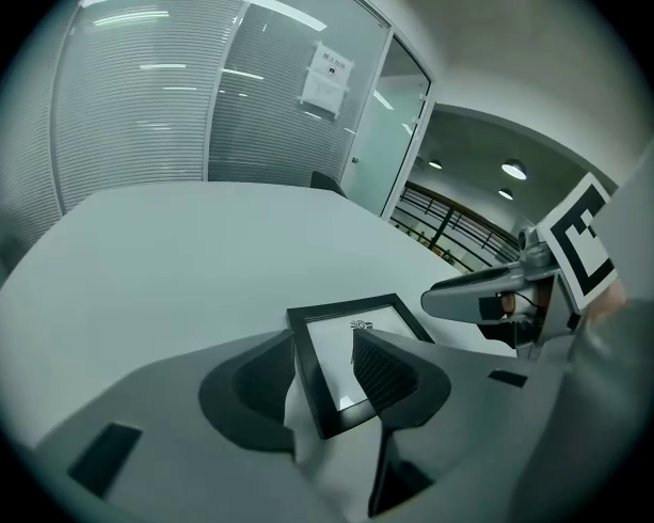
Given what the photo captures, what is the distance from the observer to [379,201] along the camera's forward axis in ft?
7.41

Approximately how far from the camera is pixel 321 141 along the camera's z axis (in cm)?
109.9

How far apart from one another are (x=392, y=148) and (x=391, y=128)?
0.29 metres

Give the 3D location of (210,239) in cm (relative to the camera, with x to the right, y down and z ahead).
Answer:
(-18.7, -3.4, 22.5)

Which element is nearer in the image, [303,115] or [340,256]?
[340,256]

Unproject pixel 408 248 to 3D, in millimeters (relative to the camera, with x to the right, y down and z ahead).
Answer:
(230, -37, 427)

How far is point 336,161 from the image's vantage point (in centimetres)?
129.9

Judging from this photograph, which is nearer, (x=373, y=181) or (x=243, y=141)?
(x=243, y=141)

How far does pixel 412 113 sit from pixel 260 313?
267.6 cm

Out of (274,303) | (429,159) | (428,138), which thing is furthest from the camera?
(429,159)

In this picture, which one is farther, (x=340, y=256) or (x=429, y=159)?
(x=429, y=159)

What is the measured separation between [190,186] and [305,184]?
1.02 m

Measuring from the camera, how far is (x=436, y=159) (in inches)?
181.66

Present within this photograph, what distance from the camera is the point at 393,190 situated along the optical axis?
6.890ft

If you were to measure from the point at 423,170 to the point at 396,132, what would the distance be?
5120 millimetres

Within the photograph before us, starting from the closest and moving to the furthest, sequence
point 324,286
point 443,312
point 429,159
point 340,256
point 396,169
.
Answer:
point 443,312
point 324,286
point 340,256
point 396,169
point 429,159

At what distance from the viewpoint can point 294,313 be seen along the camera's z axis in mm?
164

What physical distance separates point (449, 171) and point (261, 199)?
7.30 m

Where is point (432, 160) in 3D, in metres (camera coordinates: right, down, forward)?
(3.984, -3.756, 4.774)

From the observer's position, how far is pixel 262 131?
0.83 meters

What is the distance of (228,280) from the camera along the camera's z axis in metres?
0.18

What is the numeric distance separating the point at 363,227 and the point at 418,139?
230.2cm

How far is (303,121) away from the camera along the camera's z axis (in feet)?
3.02
